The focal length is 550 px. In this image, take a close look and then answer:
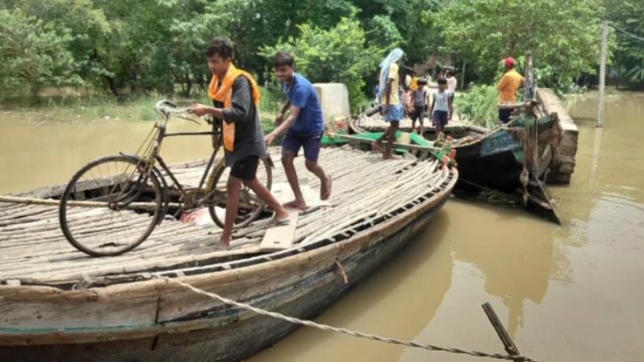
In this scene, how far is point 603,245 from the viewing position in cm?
557

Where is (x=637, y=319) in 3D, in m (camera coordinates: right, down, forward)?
(2.15, 0.95, 3.66)

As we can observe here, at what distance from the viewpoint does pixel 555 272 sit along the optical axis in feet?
17.3

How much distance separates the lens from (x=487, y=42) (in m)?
13.8

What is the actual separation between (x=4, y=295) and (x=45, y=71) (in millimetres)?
13809

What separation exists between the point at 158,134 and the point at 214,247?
0.80 metres

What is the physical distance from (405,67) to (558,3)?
5309mm

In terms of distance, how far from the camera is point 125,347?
2845 millimetres

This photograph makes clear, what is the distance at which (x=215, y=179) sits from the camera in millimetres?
4042

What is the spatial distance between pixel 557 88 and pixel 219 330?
12.2 metres

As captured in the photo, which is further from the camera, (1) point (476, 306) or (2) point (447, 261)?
(2) point (447, 261)

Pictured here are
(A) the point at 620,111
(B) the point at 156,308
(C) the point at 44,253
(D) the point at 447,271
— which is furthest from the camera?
(A) the point at 620,111

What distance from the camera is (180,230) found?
156 inches

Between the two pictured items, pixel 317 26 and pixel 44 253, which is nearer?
pixel 44 253

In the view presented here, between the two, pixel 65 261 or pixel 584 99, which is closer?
pixel 65 261

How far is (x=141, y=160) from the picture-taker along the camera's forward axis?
3.50 m

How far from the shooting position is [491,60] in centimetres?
1408

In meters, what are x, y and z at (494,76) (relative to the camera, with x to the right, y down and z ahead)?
(4.57, -2.76, 14.47)

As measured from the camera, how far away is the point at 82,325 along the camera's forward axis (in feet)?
8.65

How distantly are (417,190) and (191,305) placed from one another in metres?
3.05

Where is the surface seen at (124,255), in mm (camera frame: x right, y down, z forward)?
(-1194, 451, 3401)

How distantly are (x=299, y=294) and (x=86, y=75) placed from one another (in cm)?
1457

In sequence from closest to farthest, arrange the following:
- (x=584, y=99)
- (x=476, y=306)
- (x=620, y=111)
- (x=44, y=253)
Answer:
(x=44, y=253)
(x=476, y=306)
(x=620, y=111)
(x=584, y=99)
